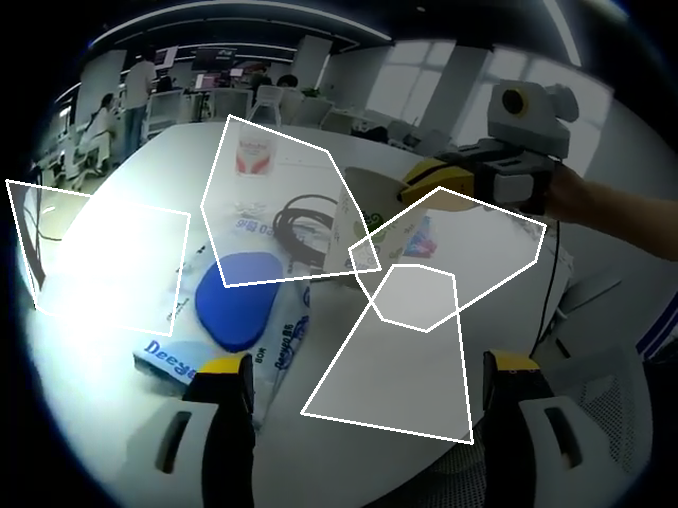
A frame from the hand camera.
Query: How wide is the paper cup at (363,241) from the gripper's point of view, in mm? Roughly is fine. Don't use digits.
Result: Fifty-seven millimetres
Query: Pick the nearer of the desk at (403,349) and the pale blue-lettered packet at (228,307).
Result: The pale blue-lettered packet
